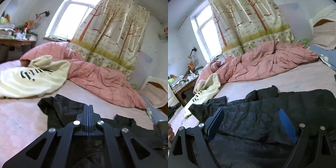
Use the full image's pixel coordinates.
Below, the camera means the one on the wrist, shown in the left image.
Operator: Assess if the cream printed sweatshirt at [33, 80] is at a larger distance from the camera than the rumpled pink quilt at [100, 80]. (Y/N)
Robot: N
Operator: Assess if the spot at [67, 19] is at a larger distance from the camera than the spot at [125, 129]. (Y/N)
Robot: Y
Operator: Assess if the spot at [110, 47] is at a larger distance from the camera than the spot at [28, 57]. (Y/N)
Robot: Y
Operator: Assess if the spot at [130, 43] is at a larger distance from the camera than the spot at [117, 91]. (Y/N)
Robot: Y
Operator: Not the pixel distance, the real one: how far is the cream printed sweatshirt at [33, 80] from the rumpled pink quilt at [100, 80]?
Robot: Somewhere around 56.4cm.
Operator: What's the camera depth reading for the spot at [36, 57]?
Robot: It's about 50.8cm away.
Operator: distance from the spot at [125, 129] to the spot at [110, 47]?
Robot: About 123.3cm, straight-line.
